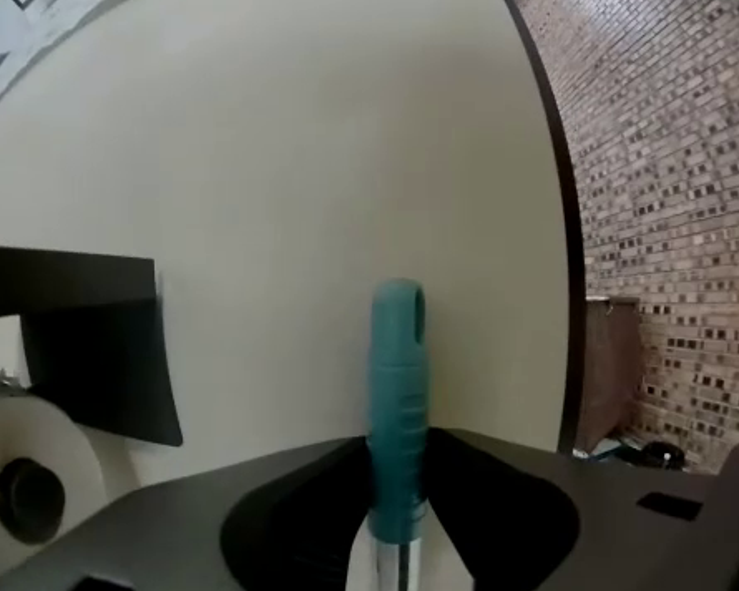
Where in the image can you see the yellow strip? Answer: No yellow strip in view
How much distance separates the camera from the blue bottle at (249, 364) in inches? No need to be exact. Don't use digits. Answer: Not in this picture
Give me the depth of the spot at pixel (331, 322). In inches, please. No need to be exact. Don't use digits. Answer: Four inches
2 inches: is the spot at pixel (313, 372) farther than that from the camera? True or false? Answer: True
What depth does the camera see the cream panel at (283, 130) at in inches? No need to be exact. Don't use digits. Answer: Four inches
